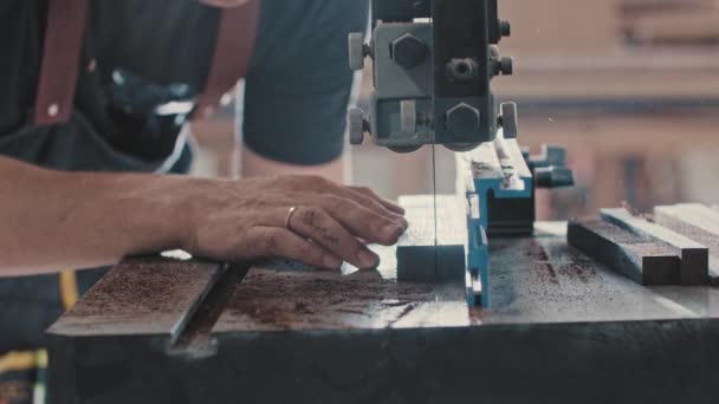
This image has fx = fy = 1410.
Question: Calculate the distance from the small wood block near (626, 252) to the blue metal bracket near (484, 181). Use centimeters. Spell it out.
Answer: Sixteen centimetres

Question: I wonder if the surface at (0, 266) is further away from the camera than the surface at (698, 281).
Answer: Yep

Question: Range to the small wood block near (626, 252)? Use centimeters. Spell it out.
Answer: One hundred twenty-one centimetres

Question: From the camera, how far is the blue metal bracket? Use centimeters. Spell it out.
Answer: One hundred fourteen centimetres

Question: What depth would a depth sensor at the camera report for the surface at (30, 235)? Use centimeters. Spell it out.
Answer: One hundred thirty-eight centimetres

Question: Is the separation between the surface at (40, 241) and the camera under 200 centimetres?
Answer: Yep

